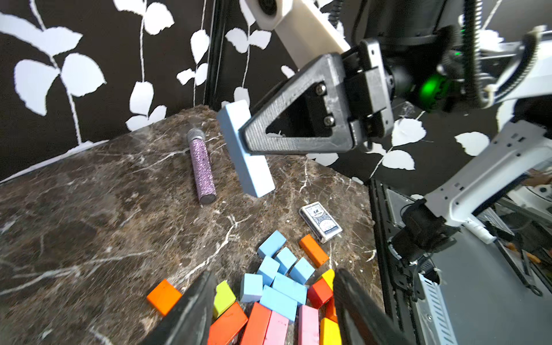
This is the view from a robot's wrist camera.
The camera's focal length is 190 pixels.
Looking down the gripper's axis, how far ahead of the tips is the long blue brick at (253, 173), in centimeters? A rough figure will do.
5

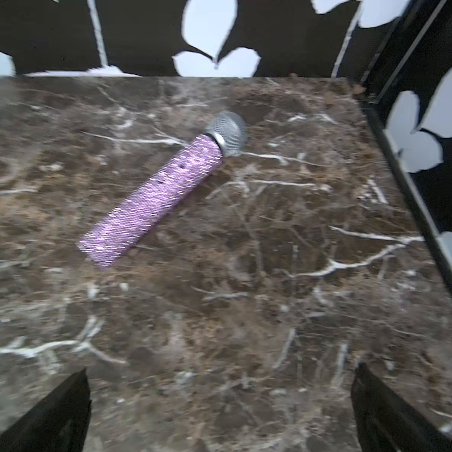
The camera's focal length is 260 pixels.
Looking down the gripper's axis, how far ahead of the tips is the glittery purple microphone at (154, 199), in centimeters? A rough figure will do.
19

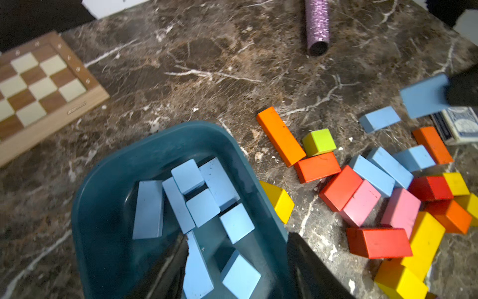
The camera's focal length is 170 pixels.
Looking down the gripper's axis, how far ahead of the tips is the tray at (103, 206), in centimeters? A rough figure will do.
7

